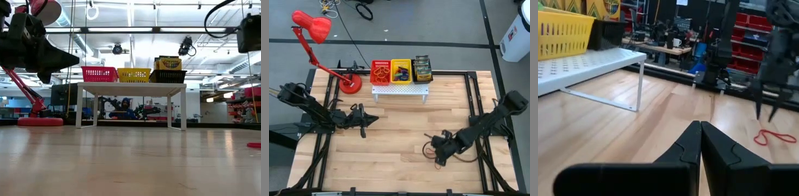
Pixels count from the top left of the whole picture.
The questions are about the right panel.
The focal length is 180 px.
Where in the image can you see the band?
[775,134]

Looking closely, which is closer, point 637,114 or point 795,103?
point 637,114

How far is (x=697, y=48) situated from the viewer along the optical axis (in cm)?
336.2

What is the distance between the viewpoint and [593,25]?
306 mm

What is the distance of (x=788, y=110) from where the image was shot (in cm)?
58.9

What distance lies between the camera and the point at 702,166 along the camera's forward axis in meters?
0.285

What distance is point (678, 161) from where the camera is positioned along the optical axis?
6.1cm

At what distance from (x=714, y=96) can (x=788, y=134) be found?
0.252 meters

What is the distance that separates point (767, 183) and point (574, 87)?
550 mm

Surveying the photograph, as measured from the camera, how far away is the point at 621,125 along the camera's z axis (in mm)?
367

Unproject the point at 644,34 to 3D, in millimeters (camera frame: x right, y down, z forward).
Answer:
(-283, -774, 2191)

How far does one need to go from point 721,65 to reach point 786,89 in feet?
0.959

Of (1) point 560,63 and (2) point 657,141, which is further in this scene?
(2) point 657,141

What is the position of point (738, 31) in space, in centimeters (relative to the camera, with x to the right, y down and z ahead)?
(146.8, -138.8, 354.1)

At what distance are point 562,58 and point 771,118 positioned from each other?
1.372 ft

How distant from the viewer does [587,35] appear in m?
0.284

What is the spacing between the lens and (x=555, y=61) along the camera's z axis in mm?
238

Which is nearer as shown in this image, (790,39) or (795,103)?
(790,39)
